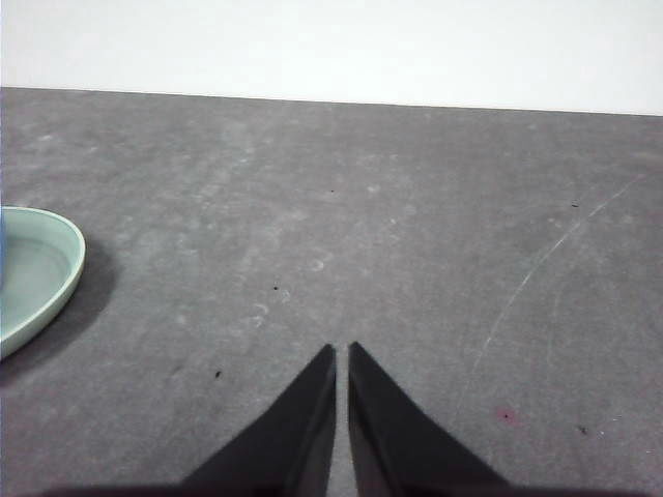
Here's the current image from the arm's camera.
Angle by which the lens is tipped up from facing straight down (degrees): 56
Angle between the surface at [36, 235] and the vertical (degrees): 25
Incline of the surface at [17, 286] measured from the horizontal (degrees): 11
